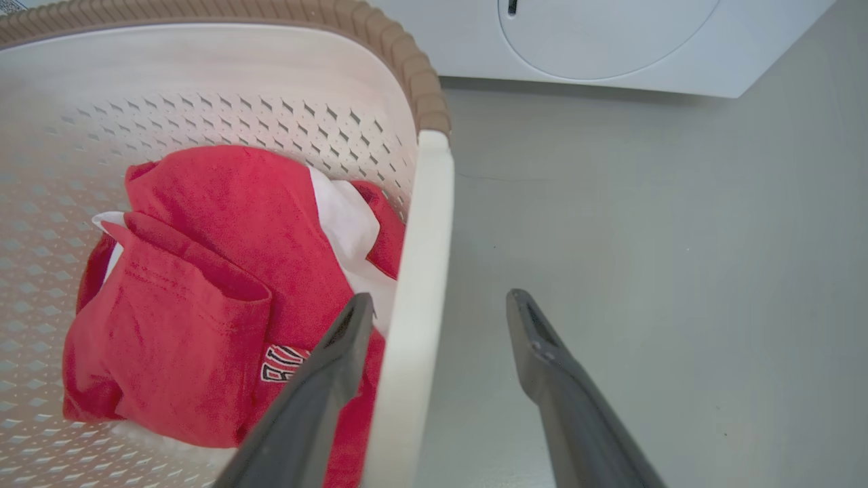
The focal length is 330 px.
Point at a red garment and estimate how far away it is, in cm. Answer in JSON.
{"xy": [224, 289], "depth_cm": 16.2}
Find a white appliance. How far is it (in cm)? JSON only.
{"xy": [685, 46], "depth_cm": 17.1}
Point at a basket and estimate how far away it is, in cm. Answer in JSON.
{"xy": [143, 78], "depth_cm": 15.2}
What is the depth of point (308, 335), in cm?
16.5
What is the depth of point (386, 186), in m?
0.185
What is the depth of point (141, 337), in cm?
16.4
